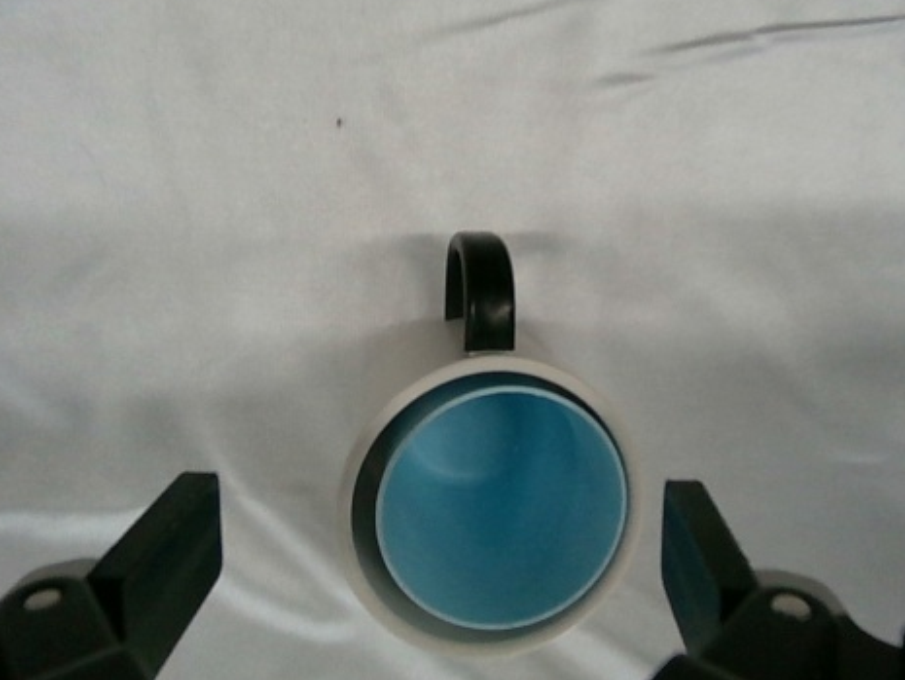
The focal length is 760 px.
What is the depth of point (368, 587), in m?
0.223
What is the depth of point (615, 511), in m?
0.236
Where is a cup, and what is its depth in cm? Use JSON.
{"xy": [487, 484], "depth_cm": 30.7}
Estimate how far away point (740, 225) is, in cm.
32.3
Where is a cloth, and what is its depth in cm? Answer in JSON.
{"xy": [738, 34], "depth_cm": 31.4}
